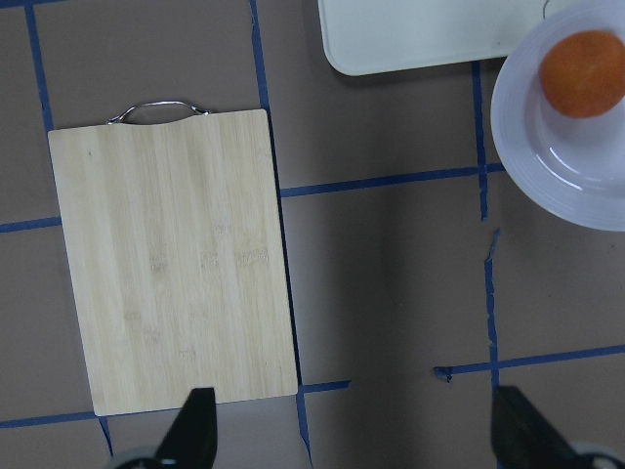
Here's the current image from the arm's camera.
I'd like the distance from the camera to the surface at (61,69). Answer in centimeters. The depth is 49.6 centimeters.
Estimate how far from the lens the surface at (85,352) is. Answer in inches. Approximately 20.8 inches.
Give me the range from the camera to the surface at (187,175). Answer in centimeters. Roughly 50.7 centimeters.
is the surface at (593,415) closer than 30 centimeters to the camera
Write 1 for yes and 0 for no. 0
